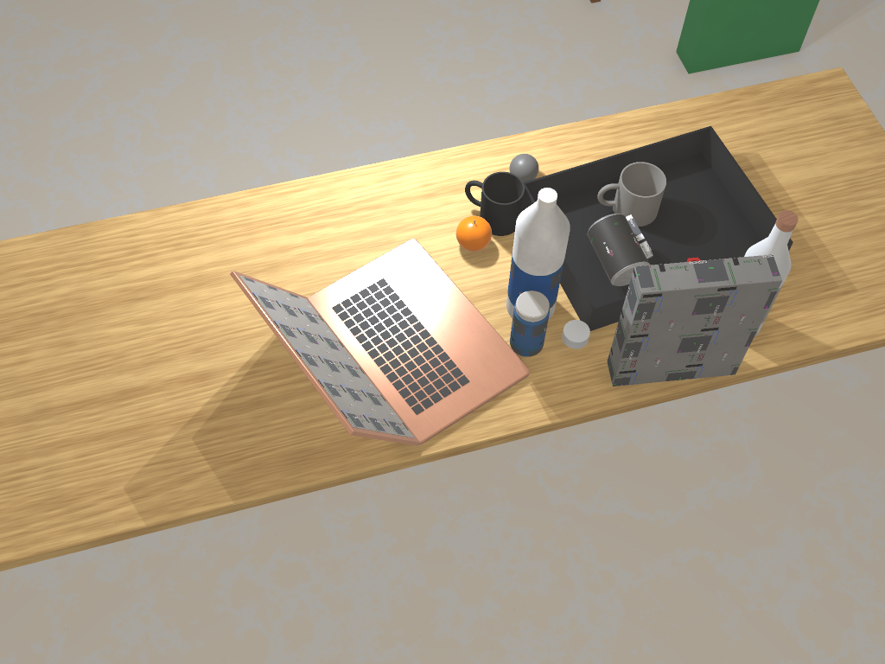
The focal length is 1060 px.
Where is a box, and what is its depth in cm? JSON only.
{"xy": [690, 318], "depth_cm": 166.9}
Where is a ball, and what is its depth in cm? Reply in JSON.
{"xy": [525, 167], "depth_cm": 202.4}
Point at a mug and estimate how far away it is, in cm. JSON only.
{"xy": [639, 184], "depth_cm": 203.6}
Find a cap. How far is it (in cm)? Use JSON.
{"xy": [576, 334], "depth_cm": 186.3}
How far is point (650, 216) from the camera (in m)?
2.00
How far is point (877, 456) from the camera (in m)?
2.51
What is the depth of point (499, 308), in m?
1.92
